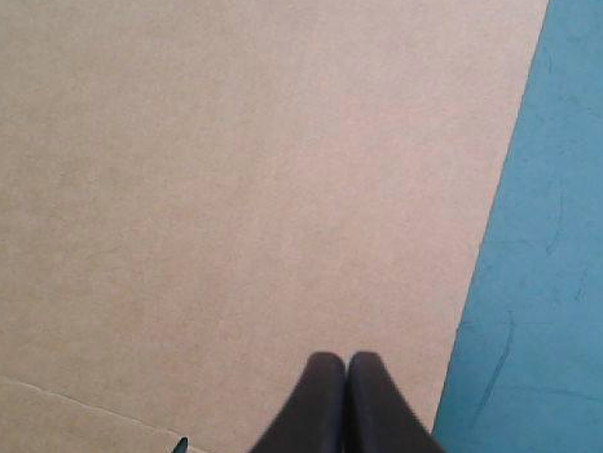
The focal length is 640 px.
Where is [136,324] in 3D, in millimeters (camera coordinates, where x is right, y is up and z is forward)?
(-73, -43, 287)

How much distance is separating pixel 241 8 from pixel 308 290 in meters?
0.136

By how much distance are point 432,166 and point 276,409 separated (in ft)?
0.414

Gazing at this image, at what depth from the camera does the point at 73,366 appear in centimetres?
28.8

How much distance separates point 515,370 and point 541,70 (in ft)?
0.436

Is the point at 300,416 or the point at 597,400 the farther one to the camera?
the point at 597,400

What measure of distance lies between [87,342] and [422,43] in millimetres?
201

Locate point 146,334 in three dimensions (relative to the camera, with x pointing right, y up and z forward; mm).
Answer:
(-68, -48, 286)

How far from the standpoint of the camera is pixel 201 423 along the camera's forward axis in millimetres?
278

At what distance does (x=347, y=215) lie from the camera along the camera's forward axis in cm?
28.3

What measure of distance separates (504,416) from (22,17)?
286 mm

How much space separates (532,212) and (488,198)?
20 millimetres

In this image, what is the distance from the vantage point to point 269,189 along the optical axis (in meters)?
0.289

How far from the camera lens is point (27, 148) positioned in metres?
0.306

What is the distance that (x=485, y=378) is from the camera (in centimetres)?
26.7

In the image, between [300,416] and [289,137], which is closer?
[300,416]

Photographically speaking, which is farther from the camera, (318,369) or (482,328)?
(482,328)

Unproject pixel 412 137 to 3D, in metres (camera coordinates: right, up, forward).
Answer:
(0.050, 0.040, 0.285)

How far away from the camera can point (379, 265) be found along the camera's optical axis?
0.913ft

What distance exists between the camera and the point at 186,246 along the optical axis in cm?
29.0

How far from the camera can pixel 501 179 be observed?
0.278 meters
